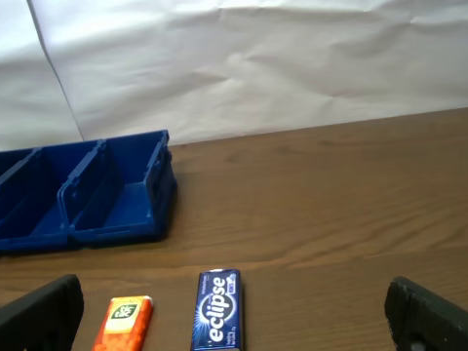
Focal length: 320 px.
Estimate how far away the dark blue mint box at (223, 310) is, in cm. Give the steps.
True span ≈ 3.9 cm
Opposite edges: (195, 310), (242, 310)
Span in the image = 242 - 195 = 47 px
Depth = focal length · true span / span in the image = 320 · 3.9 / 47 = 26.6 cm
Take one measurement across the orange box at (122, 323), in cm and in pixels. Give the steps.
True span ≈ 3.9 cm
Opposite edges: (106, 319), (147, 331)
Span in the image = √((147 - 106)² + (331 - 319)²) = 43 px
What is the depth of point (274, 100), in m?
0.59
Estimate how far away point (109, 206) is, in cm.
44.5
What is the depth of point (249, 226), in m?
0.39
